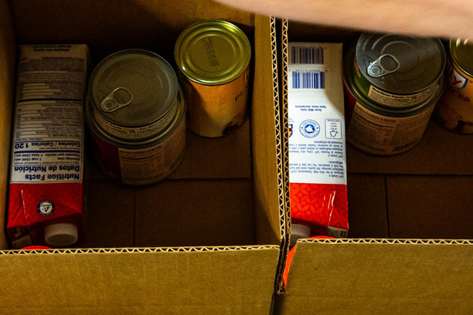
- Estimate the camera's range to the spot at pixel 107,7.
[a] 1551 mm
[b] 943 mm
- [b]
- Tell me the distance from the viewpoint to the gold-topped can at 214,76.
[a] 899 mm
[b] 1591 mm
- [a]
- Is it the spot at pixel 470,204 or the spot at pixel 440,8 that's farther from the camera?
[a] the spot at pixel 440,8
[b] the spot at pixel 470,204
- [b]
- Checking: how far is the canned food can at 136,116 from my camera right now?
[a] 595 mm
[b] 881 mm
- [b]
- How far is the spot at pixel 9,171 from where the picture was taken?
[a] 558 mm
[b] 343 mm
[c] 909 mm
- [c]
